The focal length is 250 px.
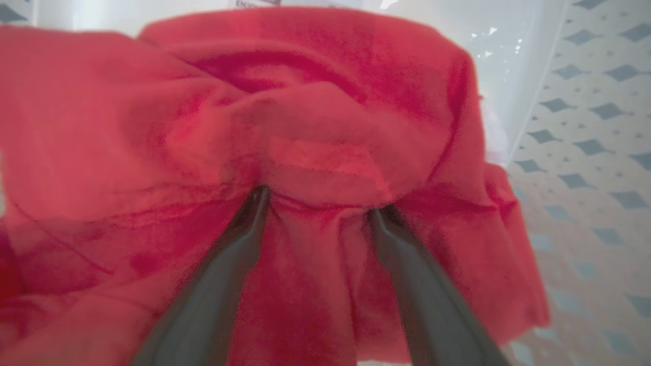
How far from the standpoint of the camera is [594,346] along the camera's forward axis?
182 mm
